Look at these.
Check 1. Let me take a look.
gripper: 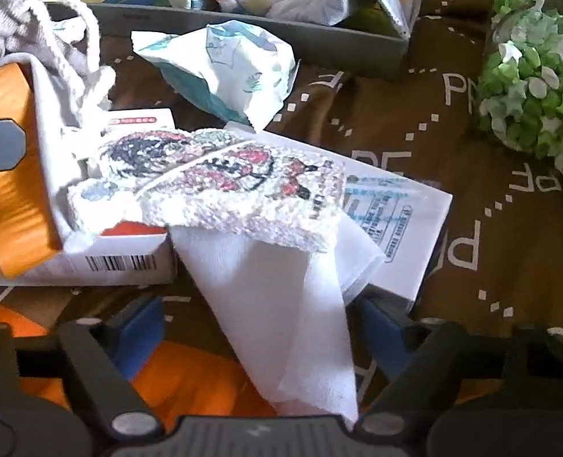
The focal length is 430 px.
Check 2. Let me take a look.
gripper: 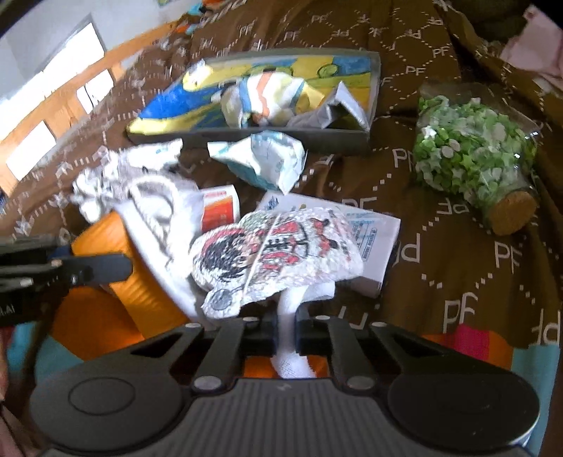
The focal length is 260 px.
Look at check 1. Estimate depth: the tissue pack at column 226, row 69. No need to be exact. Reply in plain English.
The camera is 21 cm from the tissue pack at column 226, row 69.

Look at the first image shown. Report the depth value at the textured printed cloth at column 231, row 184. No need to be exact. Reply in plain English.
Roughly 13 cm from the viewpoint.

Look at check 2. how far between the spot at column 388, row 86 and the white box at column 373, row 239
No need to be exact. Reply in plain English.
approx 27 cm

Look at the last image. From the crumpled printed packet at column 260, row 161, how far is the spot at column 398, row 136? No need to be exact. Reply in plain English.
Somewhere around 15 cm.

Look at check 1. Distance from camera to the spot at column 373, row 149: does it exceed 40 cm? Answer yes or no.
No.

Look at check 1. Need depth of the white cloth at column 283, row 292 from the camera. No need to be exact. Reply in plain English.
Roughly 14 cm from the viewpoint.

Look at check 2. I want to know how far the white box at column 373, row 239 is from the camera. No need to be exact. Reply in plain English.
It's roughly 17 cm from the lens.

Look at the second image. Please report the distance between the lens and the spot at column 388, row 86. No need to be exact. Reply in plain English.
30 cm from the camera.

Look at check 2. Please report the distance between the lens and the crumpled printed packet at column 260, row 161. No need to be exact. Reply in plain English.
It's roughly 23 cm from the lens.

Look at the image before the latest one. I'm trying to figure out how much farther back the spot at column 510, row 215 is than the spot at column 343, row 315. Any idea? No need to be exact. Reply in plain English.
Roughly 4 cm farther from the camera.

